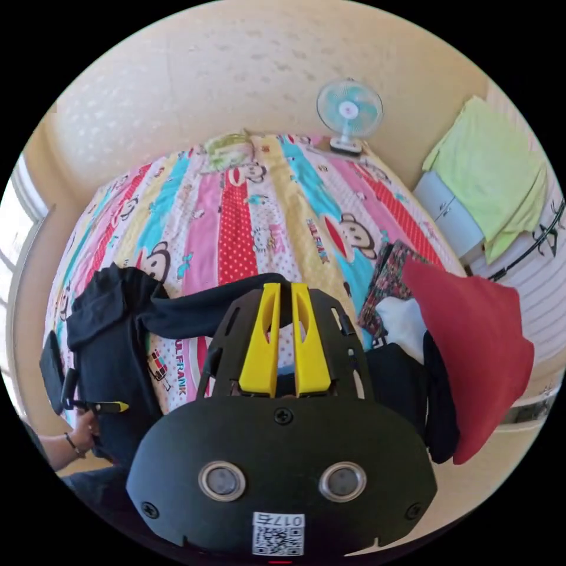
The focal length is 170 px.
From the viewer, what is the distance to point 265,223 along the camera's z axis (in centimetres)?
47.1

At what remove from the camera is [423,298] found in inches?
8.72

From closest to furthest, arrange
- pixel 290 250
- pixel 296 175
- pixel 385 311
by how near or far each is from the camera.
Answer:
1. pixel 385 311
2. pixel 290 250
3. pixel 296 175

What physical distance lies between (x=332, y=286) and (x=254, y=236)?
0.822ft

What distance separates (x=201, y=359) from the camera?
321 millimetres

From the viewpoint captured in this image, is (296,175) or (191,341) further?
(296,175)

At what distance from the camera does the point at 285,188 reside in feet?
1.815

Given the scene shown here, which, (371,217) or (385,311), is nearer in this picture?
(385,311)

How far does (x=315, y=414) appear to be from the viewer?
0.045m

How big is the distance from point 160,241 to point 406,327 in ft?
2.310

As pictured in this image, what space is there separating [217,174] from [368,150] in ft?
3.216

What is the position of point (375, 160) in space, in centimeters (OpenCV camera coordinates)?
(54.8, -79.1, 74.4)

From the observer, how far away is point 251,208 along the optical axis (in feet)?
1.639

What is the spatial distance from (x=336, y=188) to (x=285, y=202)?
232 mm

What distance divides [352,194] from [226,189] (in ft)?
1.614

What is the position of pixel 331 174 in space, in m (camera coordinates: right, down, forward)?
(0.200, -0.513, 0.621)

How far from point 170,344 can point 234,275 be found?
0.233m

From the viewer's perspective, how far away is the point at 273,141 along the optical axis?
2.525ft

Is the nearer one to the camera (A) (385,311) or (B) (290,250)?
(A) (385,311)

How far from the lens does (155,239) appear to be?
448mm

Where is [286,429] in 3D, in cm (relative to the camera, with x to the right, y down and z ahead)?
(0.0, 4.3, 4.2)

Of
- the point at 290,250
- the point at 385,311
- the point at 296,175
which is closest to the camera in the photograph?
the point at 385,311

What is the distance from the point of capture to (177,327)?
31.9 centimetres
